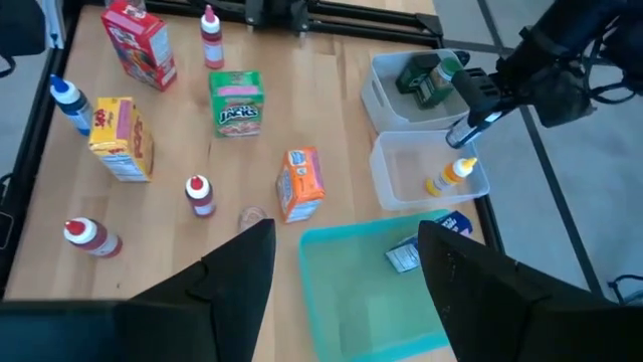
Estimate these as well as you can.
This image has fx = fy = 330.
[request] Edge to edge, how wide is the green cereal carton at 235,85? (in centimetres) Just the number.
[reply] 7.0
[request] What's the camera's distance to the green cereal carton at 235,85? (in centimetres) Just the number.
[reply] 44.6
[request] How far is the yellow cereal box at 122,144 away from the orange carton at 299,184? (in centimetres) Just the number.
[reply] 21.7
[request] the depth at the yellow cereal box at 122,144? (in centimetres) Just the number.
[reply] 38.6
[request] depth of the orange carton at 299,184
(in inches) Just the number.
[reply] 16.2
